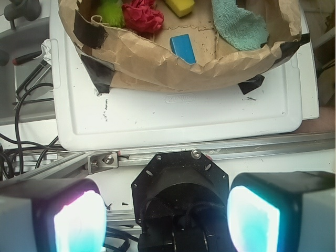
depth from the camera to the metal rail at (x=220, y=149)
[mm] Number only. 281
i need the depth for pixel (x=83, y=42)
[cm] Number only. 15.7
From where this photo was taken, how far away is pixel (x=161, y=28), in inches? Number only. 11.2
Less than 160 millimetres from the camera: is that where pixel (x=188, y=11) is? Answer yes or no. no
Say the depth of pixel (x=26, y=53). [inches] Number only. 13.0
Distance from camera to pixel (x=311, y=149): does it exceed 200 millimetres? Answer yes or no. yes
